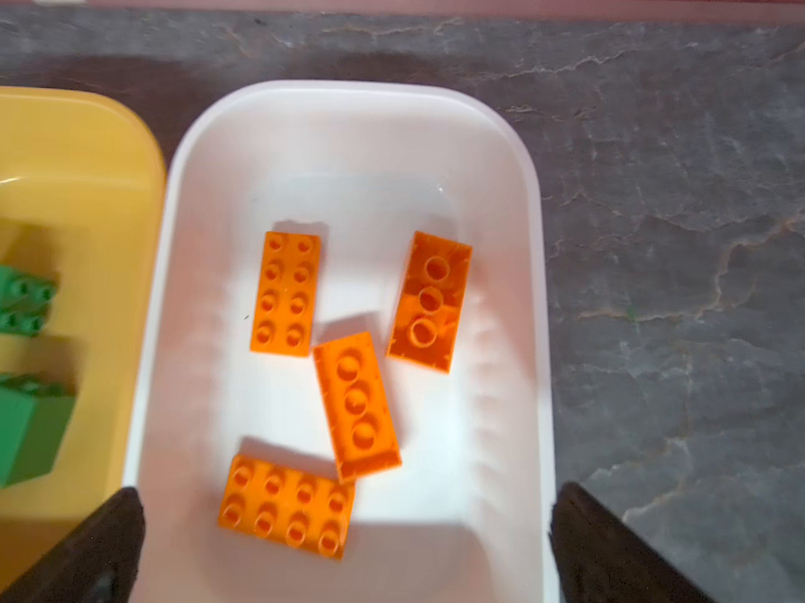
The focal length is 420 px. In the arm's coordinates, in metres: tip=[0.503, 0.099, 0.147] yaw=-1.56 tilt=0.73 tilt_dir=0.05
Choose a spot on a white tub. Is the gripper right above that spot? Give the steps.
White tub: pixel (515, 274)
Where the gripper would land: (346, 449)
Gap right in the picture: about 0.078 m
Gap up in the picture: about 0.073 m
Picture right, in the arm's axes = (cos(yaw), sin(yaw)) = (cos(-1.56), sin(-1.56)) = (0.011, -1.000)
Picture up, in the arm's axes = (-sin(yaw), cos(yaw)) = (1.000, 0.011)
Move = gap right * picture right + gap up * picture up = 0.078 * (0.011, -1.000) + 0.073 * (1.000, 0.011) = (0.074, -0.077) m
New position = tip + move = (0.503, 0.099) + (0.074, -0.077) = (0.577, 0.022) m
Distance to move = sqrt(0.074^2 + (-0.077)^2) = 0.107 m
Lined up (within 0.02 m)? 0.107 >= 0.02, so no
